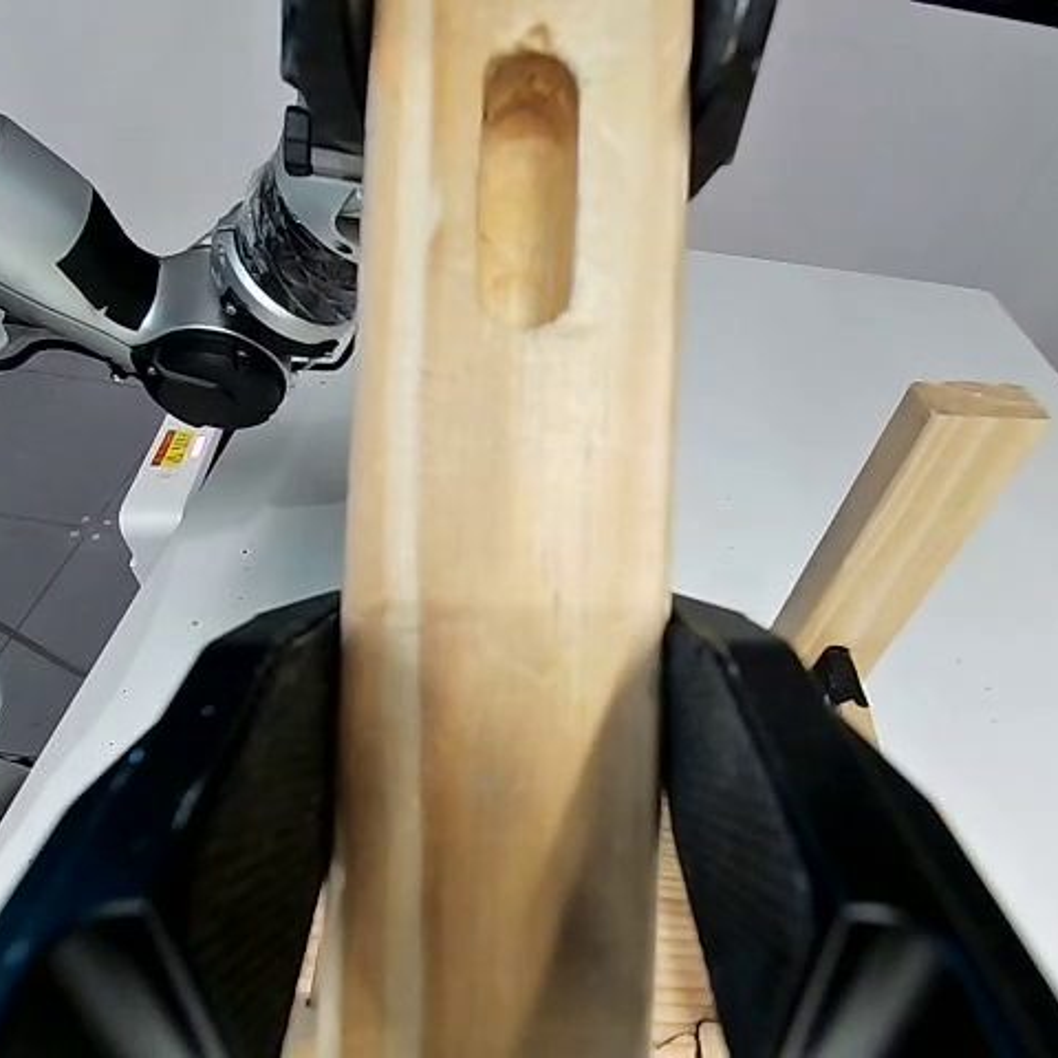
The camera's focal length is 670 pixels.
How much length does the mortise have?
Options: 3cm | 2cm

3cm

